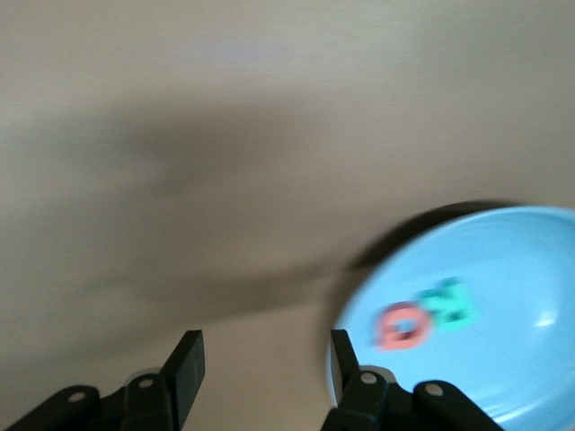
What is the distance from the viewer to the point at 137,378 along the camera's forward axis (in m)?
0.113

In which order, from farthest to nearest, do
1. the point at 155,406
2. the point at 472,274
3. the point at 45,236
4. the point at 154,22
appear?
the point at 472,274 → the point at 45,236 → the point at 154,22 → the point at 155,406

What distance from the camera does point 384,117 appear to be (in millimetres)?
188

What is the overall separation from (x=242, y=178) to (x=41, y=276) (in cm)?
13.6

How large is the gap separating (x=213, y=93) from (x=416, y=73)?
0.350 feet

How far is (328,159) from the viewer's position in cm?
19.4

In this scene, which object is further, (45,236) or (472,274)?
(472,274)

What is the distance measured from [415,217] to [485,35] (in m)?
0.102

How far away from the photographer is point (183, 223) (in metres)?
0.201

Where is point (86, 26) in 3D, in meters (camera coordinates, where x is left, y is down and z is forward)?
(0.097, -0.092, 0.165)

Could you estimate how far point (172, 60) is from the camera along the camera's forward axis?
0.566ft

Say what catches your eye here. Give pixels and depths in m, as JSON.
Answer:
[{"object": "blue plate", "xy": [530, 270], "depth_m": 0.221}]

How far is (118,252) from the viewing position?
0.673 ft

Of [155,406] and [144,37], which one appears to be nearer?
[155,406]

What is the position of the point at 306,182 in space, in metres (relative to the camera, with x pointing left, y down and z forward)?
(-0.010, -0.019, 0.198)

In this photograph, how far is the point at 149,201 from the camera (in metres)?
0.196

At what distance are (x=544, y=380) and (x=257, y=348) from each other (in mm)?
208

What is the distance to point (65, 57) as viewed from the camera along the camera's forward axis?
169 millimetres
